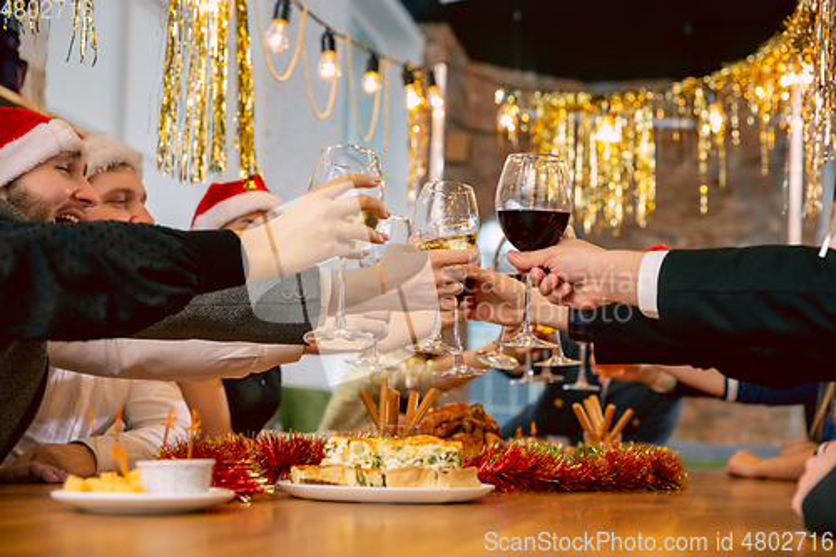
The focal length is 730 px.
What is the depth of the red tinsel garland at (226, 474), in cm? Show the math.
Opposite edges: (177, 441), (272, 491)
Physical span ≈ 12.7 cm
Span in the image = √((272 - 177)² + (491 - 441)²) = 107 px
Distance from the camera = focal length × physical span / span in the image = 730 × 12.7 / 107 = 86.6 cm
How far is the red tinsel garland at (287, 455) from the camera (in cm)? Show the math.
Opposite edges: (255, 455), (323, 455)
Physical span ≈ 9.1 cm
Span in the image = 323 - 255 = 68 px
Distance from the camera = focal length × physical span / span in the image = 730 × 9.1 / 68 = 97.7 cm
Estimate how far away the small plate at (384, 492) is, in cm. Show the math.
Opposite edges: (279, 488), (487, 494)
Physical span ≈ 22.9 cm
Span in the image = √((487 - 279)² + (494 - 488)²) = 208 px
Distance from the camera = focal length × physical span / span in the image = 730 × 22.9 / 208 = 80.4 cm
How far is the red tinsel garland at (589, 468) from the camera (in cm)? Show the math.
Opposite edges: (465, 465), (683, 465)
Physical span ≈ 30.8 cm
Span in the image = 683 - 465 = 218 px
Distance from the camera = focal length × physical span / span in the image = 730 × 30.8 / 218 = 103.1 cm
